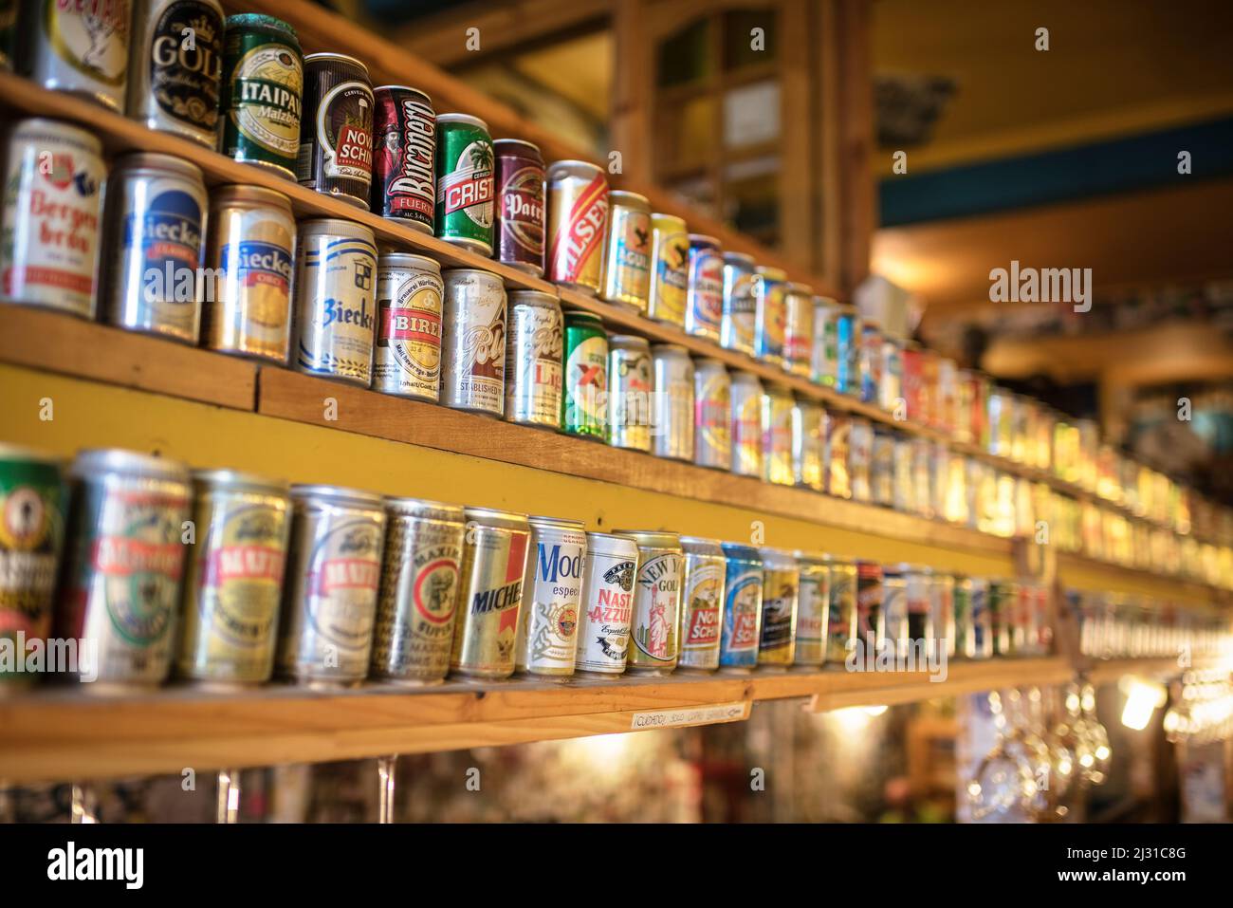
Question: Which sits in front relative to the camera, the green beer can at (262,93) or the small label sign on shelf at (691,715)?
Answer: Closer: the green beer can

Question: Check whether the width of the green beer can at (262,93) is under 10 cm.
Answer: Yes.

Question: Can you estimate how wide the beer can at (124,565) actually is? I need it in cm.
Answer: It measures about 6.9 cm.

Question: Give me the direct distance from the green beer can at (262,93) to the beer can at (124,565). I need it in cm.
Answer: ~35.4 cm

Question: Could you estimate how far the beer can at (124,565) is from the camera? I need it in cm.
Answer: 98.1 cm.

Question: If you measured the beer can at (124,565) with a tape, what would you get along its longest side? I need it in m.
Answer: close to 0.139 m

